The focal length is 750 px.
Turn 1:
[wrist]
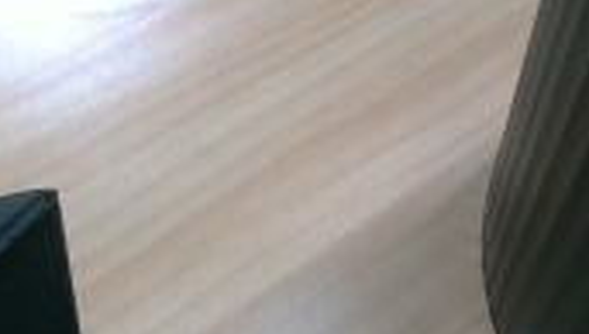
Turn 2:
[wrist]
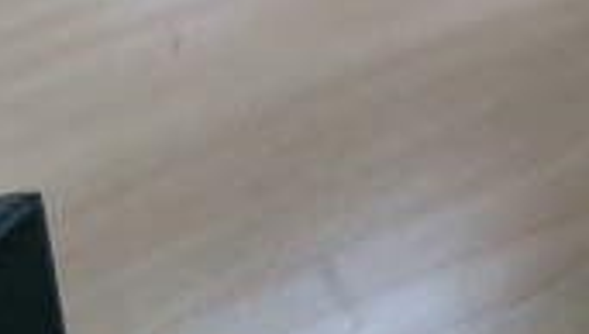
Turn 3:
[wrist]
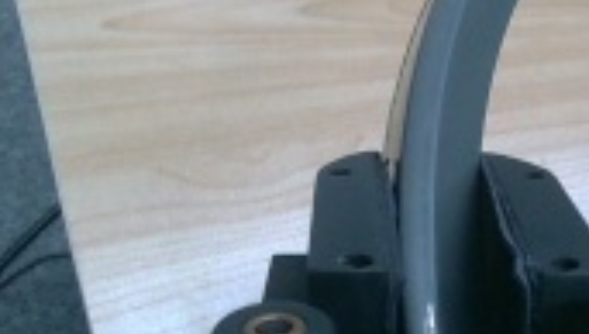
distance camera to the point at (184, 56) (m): 0.29
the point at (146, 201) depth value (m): 0.26
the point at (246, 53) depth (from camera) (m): 0.30
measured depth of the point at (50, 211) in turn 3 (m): 0.91
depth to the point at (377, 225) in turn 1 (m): 0.23
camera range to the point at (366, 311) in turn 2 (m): 0.15
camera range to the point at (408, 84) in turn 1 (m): 0.27
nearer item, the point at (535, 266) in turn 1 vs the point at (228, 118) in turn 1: point at (535, 266) in turn 1
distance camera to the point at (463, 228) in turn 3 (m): 0.09
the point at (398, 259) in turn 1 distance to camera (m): 0.22
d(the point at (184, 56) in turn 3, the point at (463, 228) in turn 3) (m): 0.21
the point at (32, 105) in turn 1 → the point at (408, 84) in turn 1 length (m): 0.13
